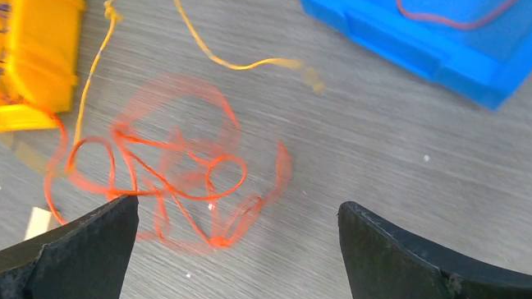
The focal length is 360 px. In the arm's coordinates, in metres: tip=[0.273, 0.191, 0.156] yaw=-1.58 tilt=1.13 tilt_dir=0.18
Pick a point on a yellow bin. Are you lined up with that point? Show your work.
Yellow bin: pixel (39, 7)
Spot straight below the gripper: (305, 223)
Gap right in the picture ≈ -0.235 m
Gap up in the picture ≈ 0.205 m
Picture right, in the arm's axes = (cos(yaw), sin(yaw)) = (cos(-1.58), sin(-1.58)) = (-0.009, -1.000)
Picture up, in the arm's axes = (-sin(yaw), cos(yaw)) = (1.000, -0.009)
Move = gap right × picture right + gap up × picture up = -0.235 × (-0.009, -1.000) + 0.205 × (1.000, -0.009) = (0.207, 0.233) m
Goal = tip + move = (0.273, 0.191) + (0.207, 0.233) = (0.480, 0.424) m
Length of the move = √(0.207² + 0.233²) = 0.312 m
Lined up (within 0.02 m)? 0.312 ≥ 0.02, so no
